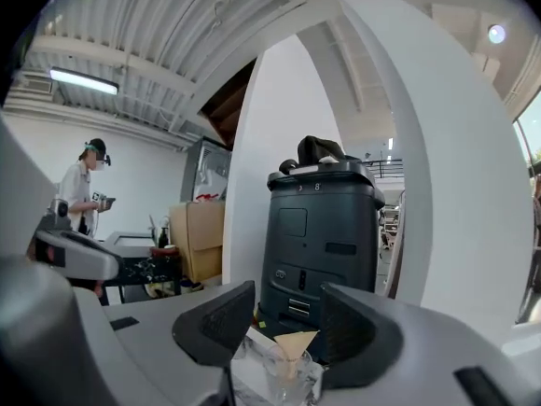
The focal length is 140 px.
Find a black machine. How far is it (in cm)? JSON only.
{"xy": [316, 241], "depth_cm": 55.2}
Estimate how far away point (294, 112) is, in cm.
121.6
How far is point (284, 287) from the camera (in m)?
0.609
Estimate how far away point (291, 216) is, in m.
0.629
